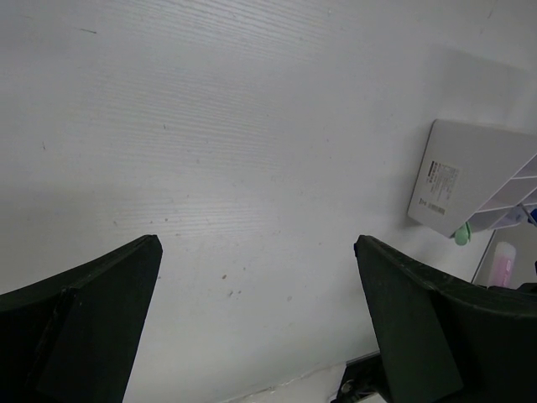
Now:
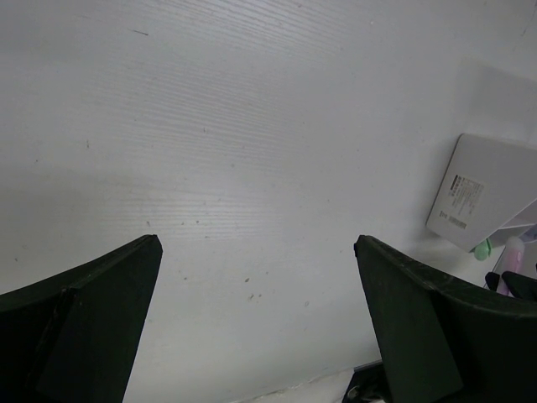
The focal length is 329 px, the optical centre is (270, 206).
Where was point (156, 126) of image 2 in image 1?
[114, 124]
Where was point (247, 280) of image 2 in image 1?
[224, 277]
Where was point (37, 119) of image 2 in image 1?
out of view
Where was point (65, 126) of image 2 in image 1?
[18, 128]
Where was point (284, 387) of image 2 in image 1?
[274, 384]
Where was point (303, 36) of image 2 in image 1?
[259, 28]
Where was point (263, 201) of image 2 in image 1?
[233, 195]
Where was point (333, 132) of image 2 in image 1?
[300, 123]
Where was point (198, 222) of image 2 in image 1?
[167, 220]
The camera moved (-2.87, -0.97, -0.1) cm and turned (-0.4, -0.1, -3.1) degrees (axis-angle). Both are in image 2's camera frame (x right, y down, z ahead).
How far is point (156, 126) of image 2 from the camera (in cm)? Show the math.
Match in image 1: (114, 124)
Lens distortion: small
With the camera's turn undone = (114, 124) rotated by (0.4, 0.1, 3.1) degrees = (119, 113)
Disparity in x = 119 - 156 = -37 px
Pixels from centre = 119 - 270 = -151 px
Depth = (focal length · move right - pixels from centre · move ahead) / disparity = (329 · (-2.87) - (-151) · (-0.1)) / (-37) = (-944.23 - 15.1) / (-37) = -959.33 / (-37) = 25.9 cm
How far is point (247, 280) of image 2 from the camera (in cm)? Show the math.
Match in image 1: (224, 277)
Lens distortion: small
With the camera's turn undone = (224, 277) rotated by (0.4, 0.1, 3.1) degrees = (221, 272)
Disparity in x = 221 - 247 = -26 px
Pixels from centre = 221 - 270 = -49 px
Depth = (focal length · move right - pixels from centre · move ahead) / disparity = (329 · (-2.87) - (-49) · (-0.1)) / (-26) = (-944.23 - 4.9) / (-26) = -949.13 / (-26) = 36.5 cm
